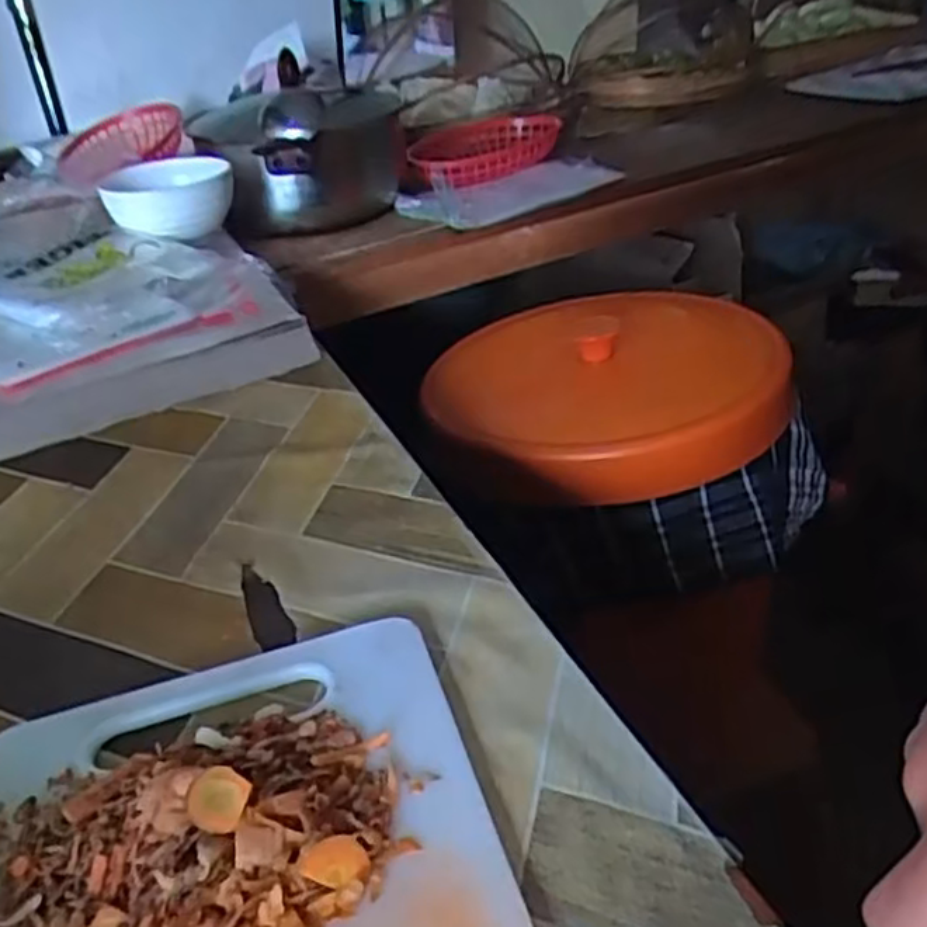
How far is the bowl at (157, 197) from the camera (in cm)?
89.4
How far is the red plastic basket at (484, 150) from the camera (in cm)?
108.2
